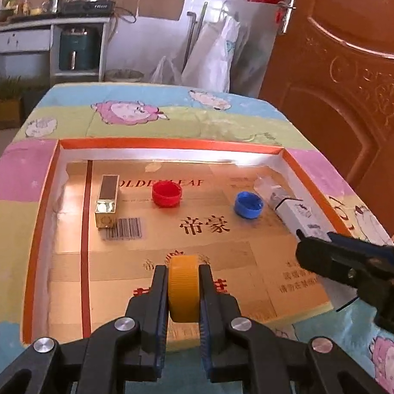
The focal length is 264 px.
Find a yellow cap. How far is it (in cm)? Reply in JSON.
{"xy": [184, 285], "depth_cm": 9.9}
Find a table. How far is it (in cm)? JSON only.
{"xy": [118, 107], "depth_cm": 44.2}
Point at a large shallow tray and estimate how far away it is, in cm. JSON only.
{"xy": [39, 231], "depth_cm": 18.8}
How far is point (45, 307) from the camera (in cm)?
16.4
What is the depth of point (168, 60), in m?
1.201
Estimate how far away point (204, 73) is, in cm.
134.8
